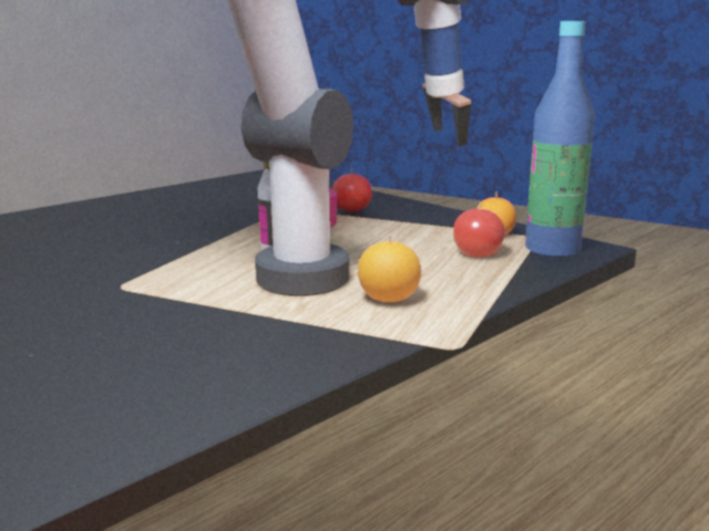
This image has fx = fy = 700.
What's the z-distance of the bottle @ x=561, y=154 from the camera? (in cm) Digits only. 90.1
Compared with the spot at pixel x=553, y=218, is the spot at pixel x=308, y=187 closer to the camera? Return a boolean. true
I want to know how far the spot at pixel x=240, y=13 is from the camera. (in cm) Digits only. 68.9
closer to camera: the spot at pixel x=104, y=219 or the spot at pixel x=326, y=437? spot at pixel x=104, y=219
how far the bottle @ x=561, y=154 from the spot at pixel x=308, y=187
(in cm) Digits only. 34.4
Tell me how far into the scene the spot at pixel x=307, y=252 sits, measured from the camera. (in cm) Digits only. 81.3
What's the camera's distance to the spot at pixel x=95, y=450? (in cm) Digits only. 51.6
